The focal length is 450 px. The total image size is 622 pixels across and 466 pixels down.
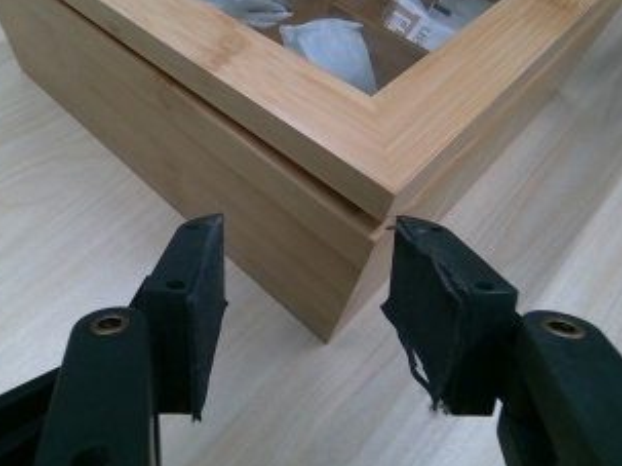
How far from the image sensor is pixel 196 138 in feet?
0.482

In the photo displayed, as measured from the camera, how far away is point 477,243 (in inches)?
8.38

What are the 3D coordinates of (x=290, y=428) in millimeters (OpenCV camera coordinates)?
(-8, 69, 157)

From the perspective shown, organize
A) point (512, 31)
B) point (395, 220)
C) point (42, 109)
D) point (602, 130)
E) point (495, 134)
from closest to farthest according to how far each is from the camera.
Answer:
point (395, 220) → point (512, 31) → point (495, 134) → point (42, 109) → point (602, 130)

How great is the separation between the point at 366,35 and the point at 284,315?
0.114 m

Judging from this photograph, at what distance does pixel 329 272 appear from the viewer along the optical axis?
140 millimetres

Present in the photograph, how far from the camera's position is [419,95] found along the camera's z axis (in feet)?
0.419

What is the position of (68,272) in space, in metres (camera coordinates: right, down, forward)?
(-0.101, 0.016, 0.177)

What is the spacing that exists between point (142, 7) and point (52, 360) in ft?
0.422

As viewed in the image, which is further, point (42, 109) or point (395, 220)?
point (42, 109)

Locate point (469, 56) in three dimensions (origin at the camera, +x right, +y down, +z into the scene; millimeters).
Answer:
(48, -55, 141)

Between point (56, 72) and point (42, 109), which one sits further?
point (42, 109)

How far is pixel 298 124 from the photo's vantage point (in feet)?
0.375

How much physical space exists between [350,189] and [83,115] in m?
0.164

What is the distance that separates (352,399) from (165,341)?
108mm

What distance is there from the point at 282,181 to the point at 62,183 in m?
0.132

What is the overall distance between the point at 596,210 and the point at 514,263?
0.202ft

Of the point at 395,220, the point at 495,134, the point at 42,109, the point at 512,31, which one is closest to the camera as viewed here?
the point at 395,220

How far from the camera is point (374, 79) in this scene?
17.3cm

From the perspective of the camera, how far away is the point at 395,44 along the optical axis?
168mm

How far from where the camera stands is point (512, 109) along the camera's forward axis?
0.174 m

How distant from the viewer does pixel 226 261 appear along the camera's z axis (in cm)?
19.1

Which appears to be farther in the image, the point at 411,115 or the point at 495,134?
the point at 495,134
